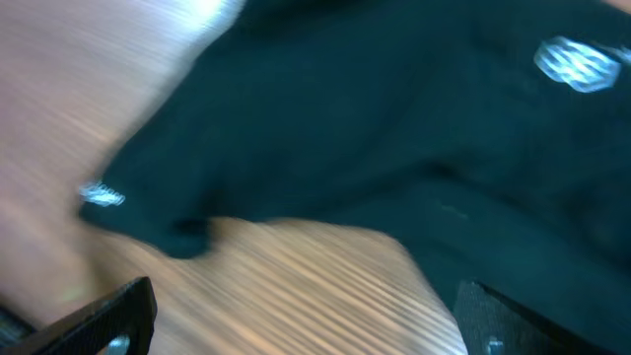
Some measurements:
how wide the white logo at (578, 62) is?
=> 2.4 cm
What's the camera depth reading for the white logo at (578, 62)?
=> 19.0 cm
